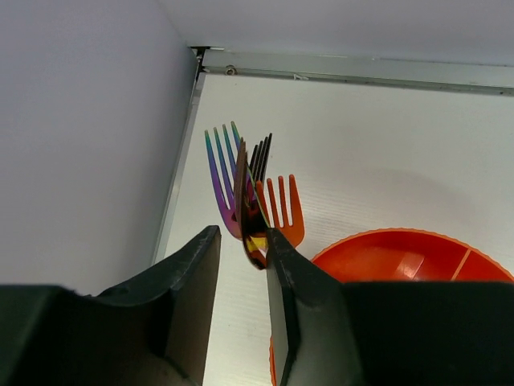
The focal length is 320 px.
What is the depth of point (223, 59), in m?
0.345
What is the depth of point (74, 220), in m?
0.245
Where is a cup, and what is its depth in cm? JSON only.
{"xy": [378, 257], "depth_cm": 20.7}
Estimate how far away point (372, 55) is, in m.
0.300
